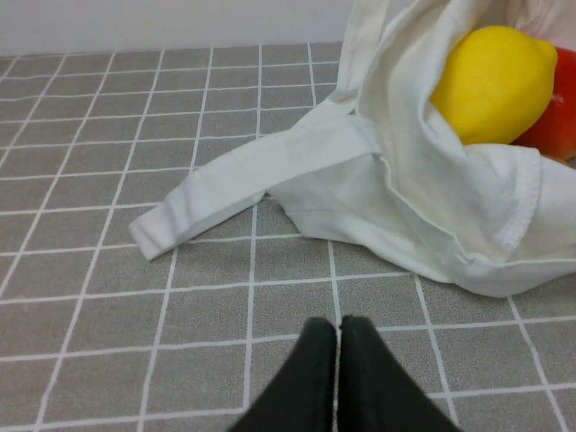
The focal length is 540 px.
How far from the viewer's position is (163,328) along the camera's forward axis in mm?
283

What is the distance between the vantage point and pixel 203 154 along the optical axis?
0.396 metres

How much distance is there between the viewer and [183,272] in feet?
1.020

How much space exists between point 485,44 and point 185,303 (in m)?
0.210

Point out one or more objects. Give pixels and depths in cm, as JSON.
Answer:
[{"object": "bag", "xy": [420, 204], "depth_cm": 29.6}]

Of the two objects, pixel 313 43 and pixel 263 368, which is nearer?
pixel 263 368

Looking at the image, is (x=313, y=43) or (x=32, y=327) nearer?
(x=32, y=327)

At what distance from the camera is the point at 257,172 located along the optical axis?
0.900 feet

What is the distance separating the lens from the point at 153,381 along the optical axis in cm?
26.1

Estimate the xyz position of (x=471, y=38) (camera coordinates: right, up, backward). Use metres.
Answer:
(0.098, 0.095, -0.285)

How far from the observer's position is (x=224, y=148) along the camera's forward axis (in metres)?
0.402

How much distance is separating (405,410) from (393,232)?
0.779 ft

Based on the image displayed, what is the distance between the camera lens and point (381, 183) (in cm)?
29.6

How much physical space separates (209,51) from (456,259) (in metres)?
0.344

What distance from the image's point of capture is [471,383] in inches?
9.82

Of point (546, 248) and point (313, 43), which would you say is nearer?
point (546, 248)

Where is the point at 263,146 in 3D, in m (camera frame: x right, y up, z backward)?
(-0.012, 0.035, -0.279)

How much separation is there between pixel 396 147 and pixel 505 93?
6.1cm
